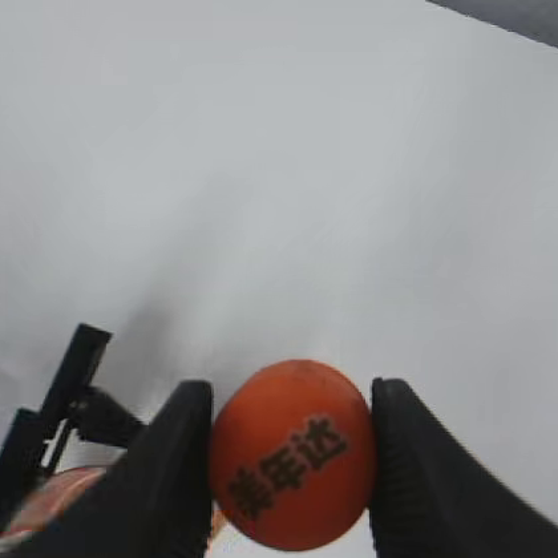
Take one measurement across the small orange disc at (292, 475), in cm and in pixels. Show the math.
True size ≈ 3.1 cm
Edges: (292, 360), (292, 549)
Size in pixels = 549 - 360 = 189 px
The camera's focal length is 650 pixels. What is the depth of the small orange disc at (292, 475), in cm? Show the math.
Distance = focal length × true size / size in pixels = 650 × 3.1 / 189 = 10.7 cm
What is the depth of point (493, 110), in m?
0.447
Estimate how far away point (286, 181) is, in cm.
45.1
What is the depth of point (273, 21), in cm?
47.1
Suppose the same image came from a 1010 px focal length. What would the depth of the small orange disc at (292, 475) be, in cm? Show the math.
Distance = focal length × true size / size in pixels = 1010 × 3.1 / 189 = 16.6 cm
